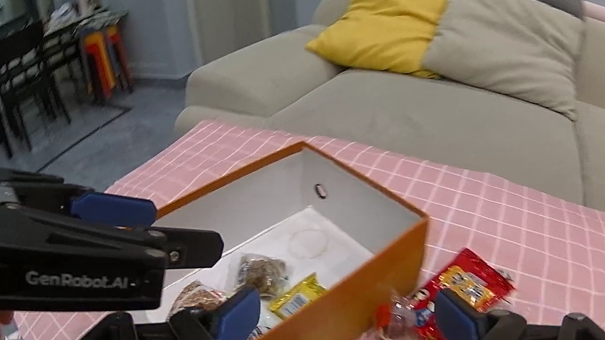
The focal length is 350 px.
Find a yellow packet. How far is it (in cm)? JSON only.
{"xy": [307, 288], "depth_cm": 40.0}
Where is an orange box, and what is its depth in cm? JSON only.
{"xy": [295, 203], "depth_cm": 50.8}
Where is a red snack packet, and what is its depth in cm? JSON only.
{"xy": [467, 275], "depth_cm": 37.8}
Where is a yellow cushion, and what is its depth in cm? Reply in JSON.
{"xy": [386, 29], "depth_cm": 95.5}
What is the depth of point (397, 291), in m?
0.373
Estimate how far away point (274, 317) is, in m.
0.382
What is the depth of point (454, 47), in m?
0.851
